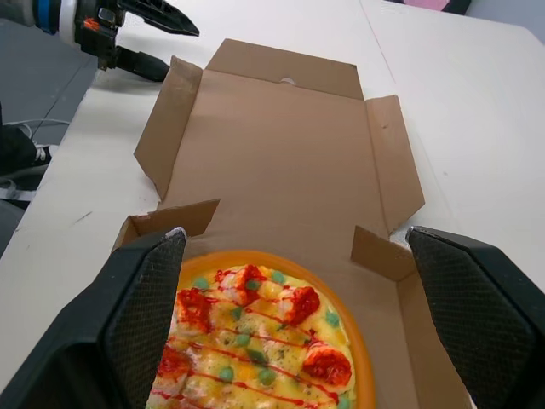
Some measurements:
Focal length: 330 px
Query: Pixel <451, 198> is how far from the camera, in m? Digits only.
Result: 0.364
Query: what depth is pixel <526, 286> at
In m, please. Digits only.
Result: 0.065
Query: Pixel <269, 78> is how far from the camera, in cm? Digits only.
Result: 43.6
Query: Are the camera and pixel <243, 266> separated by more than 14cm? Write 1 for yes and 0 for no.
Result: 1
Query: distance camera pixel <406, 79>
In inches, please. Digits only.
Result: 19.6
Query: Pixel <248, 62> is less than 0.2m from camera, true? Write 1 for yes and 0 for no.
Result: 0
